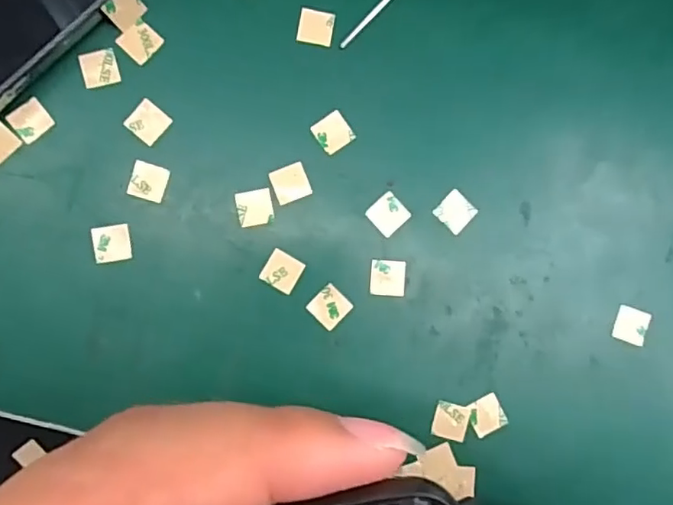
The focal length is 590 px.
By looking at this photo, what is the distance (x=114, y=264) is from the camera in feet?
0.822

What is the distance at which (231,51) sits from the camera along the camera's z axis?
10.20 inches

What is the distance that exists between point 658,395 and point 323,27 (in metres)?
0.229

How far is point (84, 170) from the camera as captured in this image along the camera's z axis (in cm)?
24.9

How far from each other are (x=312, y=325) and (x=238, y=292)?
0.116 ft

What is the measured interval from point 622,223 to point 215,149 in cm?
18.9

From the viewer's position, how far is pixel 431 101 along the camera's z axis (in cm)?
26.8

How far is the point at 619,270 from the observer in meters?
0.275

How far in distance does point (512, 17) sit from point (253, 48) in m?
0.121

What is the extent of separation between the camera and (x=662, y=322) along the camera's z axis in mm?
279

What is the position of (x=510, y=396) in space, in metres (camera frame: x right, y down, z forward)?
(0.078, 0.065, 0.268)

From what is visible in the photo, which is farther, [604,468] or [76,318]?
[604,468]

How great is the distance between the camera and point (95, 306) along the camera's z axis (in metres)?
0.249

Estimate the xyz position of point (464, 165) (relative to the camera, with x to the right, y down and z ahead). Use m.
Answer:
(0.058, -0.040, 0.270)

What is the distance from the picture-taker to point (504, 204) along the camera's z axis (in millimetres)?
271

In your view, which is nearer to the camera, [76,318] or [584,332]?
[76,318]

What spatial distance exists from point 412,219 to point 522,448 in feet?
0.373

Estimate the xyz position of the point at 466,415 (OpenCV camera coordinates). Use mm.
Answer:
(58, 73, 265)

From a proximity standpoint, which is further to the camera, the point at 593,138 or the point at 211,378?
the point at 593,138

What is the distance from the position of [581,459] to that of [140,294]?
210 mm

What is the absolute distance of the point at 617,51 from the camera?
0.286 m
